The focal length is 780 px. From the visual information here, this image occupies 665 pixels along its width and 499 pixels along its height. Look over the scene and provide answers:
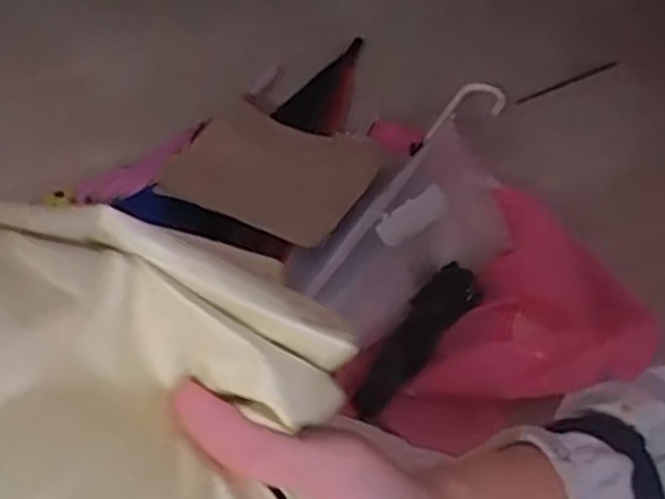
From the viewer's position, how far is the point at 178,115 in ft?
4.973

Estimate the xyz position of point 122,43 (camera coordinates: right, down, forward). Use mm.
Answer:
(-400, -392, 1455)

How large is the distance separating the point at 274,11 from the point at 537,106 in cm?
45.5

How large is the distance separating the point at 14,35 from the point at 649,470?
1396mm

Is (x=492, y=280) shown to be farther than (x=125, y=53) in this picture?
No

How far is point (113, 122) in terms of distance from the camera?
4.983 feet

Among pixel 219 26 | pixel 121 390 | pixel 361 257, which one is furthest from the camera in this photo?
pixel 219 26

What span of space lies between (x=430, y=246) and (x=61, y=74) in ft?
2.796

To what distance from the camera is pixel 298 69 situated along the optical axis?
140.8cm

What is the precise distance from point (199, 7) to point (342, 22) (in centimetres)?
26.9

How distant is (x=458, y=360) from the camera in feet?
3.158

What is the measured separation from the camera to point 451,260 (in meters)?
1.044

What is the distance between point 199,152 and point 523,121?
51.7 cm

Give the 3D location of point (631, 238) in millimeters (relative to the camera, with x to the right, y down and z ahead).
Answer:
(475, -16, 1294)

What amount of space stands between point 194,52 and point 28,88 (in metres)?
0.333

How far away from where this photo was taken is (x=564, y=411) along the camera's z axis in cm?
37.1

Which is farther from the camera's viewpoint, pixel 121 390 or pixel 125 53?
pixel 125 53

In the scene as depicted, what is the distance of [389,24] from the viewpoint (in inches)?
52.59

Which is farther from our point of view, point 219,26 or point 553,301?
point 219,26

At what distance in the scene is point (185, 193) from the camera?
113.1 cm

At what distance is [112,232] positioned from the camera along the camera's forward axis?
209 mm

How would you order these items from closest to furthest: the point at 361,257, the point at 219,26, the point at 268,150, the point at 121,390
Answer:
the point at 121,390 < the point at 361,257 < the point at 268,150 < the point at 219,26

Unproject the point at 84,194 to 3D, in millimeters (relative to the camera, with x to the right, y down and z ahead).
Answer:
(-355, -79, 1086)
